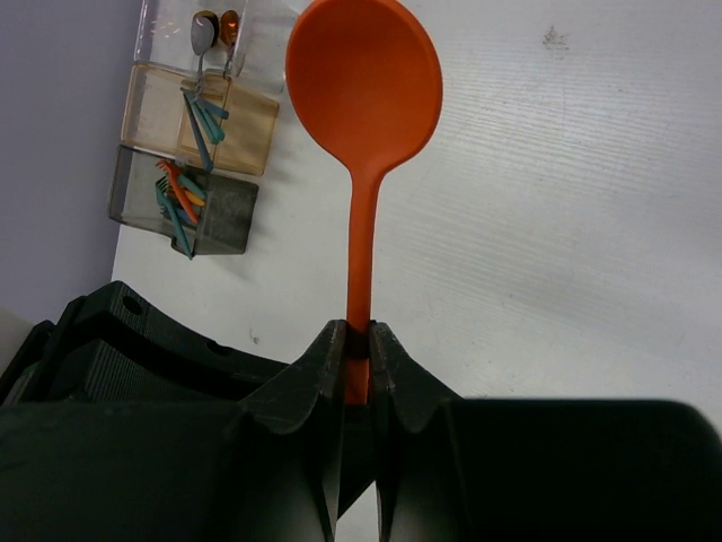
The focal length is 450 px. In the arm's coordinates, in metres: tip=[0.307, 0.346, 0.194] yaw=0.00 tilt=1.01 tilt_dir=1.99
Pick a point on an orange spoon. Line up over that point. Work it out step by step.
Orange spoon: at (362, 61)
Where the gripper would land: (511, 303)
Offset right in the image ≈ 0.020 m (measured in the arm's xy plane; from this camera angle, the point appears left of the landing spot)
Offset up in the image ≈ 0.076 m
Image right, in the arm's axes = (cos(yaw), sin(yaw)) = (cos(0.00), sin(0.00)) = (1.000, 0.000)
Image up, in the arm's axes = (-sin(yaw), cos(yaw)) = (0.000, 1.000)
Move = offset right × image right + offset up × image up = 0.020 × (1.000, 0.000) + 0.076 × (0.000, 1.000) = (0.020, 0.076) m
Target = tip + move = (0.307, 0.346) + (0.020, 0.076) = (0.327, 0.422) m
Length of the move = √(0.020² + 0.076²) = 0.079 m
Lined up before moving (within 0.02 m)? 0.079 ≥ 0.02, so no
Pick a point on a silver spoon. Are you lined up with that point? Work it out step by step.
Silver spoon: at (201, 31)
Where the gripper would land: (511, 303)
Offset right in the image ≈ -0.306 m
Offset up in the image ≈ 0.282 m
Image right, in the arm's axes = (cos(yaw), sin(yaw)) = (cos(0.00), sin(0.00)) = (1.000, 0.000)
Image up, in the arm's axes = (-sin(yaw), cos(yaw)) = (0.000, 1.000)
Move = offset right × image right + offset up × image up = -0.306 × (1.000, 0.000) + 0.282 × (0.000, 1.000) = (-0.306, 0.282) m
Target = tip + move = (0.307, 0.346) + (-0.306, 0.282) = (0.001, 0.628) m
Length of the move = √((-0.306)² + 0.282²) = 0.416 m
Lined up (within 0.02 m)? 0.416 ≥ 0.02, so no
